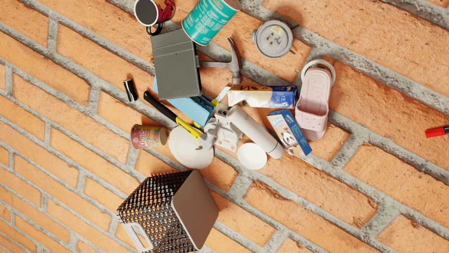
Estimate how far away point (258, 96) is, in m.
0.95
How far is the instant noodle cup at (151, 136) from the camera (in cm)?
119.9
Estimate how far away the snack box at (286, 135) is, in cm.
98.2
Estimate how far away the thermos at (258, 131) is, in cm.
101.0
